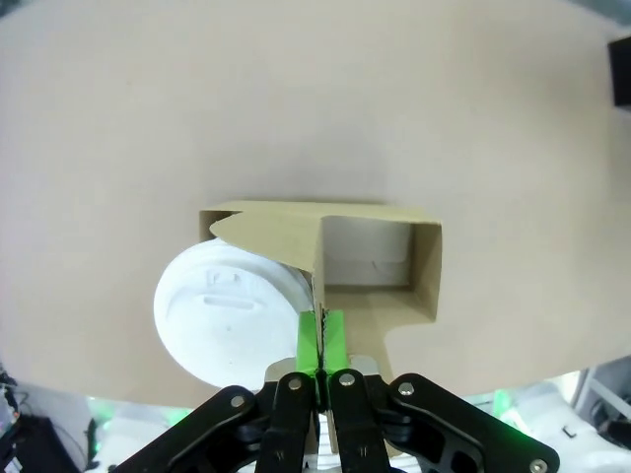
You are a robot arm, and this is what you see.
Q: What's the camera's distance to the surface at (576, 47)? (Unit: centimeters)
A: 37.0 centimetres
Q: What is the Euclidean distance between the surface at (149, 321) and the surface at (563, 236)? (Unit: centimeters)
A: 56.7 centimetres
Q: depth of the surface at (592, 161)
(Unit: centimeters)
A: 40.1 centimetres
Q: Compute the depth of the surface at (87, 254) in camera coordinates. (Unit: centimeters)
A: 39.0 centimetres
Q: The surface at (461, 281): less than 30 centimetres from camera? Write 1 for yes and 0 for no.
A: 0
